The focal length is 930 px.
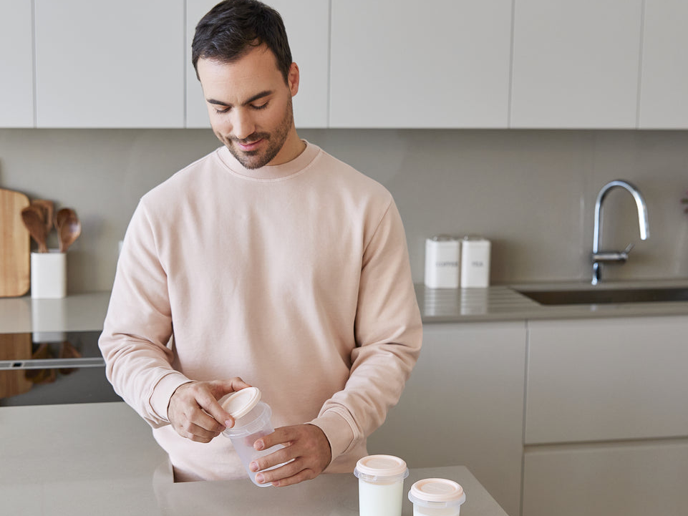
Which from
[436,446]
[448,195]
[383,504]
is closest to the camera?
[383,504]

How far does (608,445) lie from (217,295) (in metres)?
1.71

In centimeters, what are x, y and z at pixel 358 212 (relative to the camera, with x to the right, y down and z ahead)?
(2, -8, 160)

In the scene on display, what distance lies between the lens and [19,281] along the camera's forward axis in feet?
9.92

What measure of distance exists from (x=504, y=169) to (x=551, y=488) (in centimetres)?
111

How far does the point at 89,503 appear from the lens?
138 cm

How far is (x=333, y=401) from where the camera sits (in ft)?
4.87

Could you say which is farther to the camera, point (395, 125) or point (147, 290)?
point (395, 125)

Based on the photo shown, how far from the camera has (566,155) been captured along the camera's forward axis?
3.28 meters

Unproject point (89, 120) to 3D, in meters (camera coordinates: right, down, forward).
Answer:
(-0.75, -0.40, 2.73)

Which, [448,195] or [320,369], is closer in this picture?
[320,369]

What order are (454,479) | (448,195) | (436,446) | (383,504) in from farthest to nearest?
(448,195)
(436,446)
(454,479)
(383,504)

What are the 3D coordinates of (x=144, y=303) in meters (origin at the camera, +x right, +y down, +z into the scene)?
(-0.33, 0.08, 1.56)

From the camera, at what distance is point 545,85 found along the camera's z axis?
287 centimetres

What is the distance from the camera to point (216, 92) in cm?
143

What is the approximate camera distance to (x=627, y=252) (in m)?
3.29

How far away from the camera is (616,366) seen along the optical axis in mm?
2787

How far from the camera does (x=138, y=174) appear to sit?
10.2ft

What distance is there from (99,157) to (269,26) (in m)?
1.79

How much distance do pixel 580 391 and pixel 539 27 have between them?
112 centimetres

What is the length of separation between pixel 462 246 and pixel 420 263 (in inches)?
7.0

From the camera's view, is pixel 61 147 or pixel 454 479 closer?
pixel 454 479

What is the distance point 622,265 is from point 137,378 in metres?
2.33
